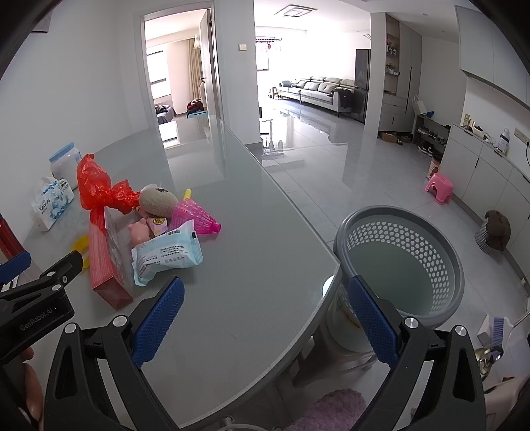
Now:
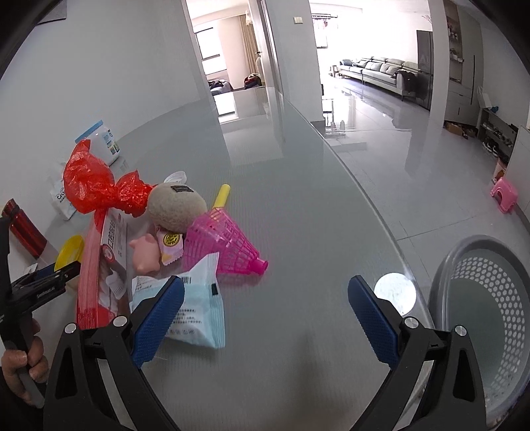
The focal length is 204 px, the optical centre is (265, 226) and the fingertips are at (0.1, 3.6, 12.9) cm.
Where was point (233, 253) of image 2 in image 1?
[201, 220]
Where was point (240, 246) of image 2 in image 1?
[204, 216]
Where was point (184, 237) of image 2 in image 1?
[167, 218]
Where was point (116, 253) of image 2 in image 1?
[113, 237]
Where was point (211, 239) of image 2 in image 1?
[187, 213]
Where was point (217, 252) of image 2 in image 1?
[192, 219]
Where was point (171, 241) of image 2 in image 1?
[159, 221]
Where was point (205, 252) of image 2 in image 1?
[185, 220]
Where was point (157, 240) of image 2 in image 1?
[147, 224]
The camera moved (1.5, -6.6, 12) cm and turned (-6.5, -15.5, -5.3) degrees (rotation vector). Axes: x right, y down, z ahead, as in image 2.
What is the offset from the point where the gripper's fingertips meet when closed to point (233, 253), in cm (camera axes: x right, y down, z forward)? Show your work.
Match in image 1: (201, 220)
Lens distortion: small
Without the rotation = (201, 220) rotated by (6.5, 15.5, 5.3) degrees = (260, 194)
Disparity in y = 194 - 253 = -59 px
Pixels from centre = 194 - 226 = -32 px
Depth = (focal length * move down - pixels from centre * move ahead) / disparity = (204 * (-6.6) - (-32) * 12) / (-59) = (-1346.4 - (-384)) / (-59) = -962.4 / (-59) = 16.3 cm
Right of the camera = (x - centre x) * depth / focal length = (233 - 265) * 16.3 / 204 = -2.6 cm
Down from the camera = (y - centre y) * depth / focal length = (253 - 226) * 16.3 / 204 = 2.2 cm
From the fingertips = (right, down, depth) - fingertips = (-2.6, 2.2, 16.3) - (0.1, 3.6, 12.9) = (-2.7, -1.4, 3.4) cm
If I closed now, would that point be between the fingertips? no
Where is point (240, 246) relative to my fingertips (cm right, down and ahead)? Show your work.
Match in image 1: (204, 216)
Lens distortion: small
Without the rotation = (204, 216) rotated by (6.5, 15.5, 5.3) degrees = (263, 190)
Disparity in y = 190 - 246 = -56 px
Pixels from centre = 190 - 226 = -36 px
Depth = (focal length * move down - pixels from centre * move ahead) / disparity = (204 * (-6.6) - (-36) * 12) / (-56) = (-1346.4 - (-432)) / (-56) = -914.4 / (-56) = 16.3 cm
Right of the camera = (x - centre x) * depth / focal length = (240 - 265) * 16.3 / 204 = -2.0 cm
Down from the camera = (y - centre y) * depth / focal length = (246 - 226) * 16.3 / 204 = 1.6 cm
From the fingertips = (right, down, depth) - fingertips = (-2.0, 1.6, 16.3) - (0.1, 3.6, 12.9) = (-2.1, -2.0, 3.4) cm
If I closed now, would that point be between the fingertips? no
